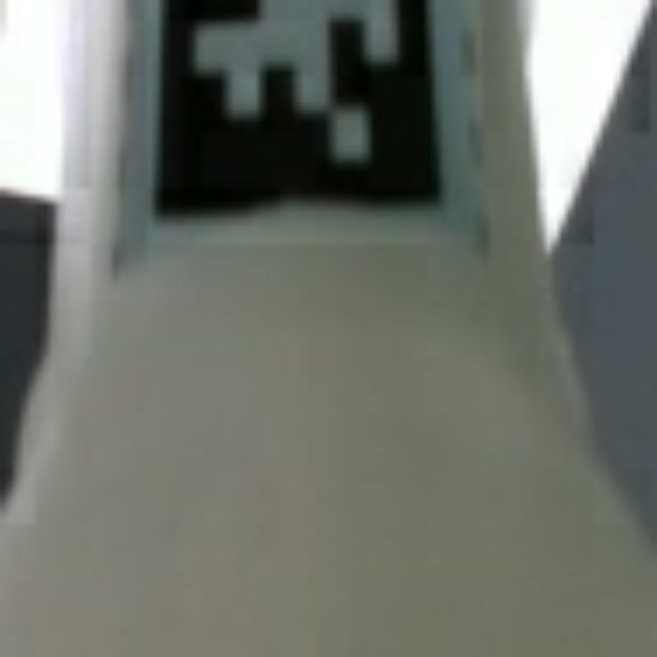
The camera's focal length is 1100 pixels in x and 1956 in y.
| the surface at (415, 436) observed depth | 6.6 centimetres. |
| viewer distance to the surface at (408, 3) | 8.5 centimetres. |
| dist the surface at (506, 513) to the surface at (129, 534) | 2.2 centimetres. |
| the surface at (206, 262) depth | 7.5 centimetres. |
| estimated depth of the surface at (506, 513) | 6.5 centimetres. |
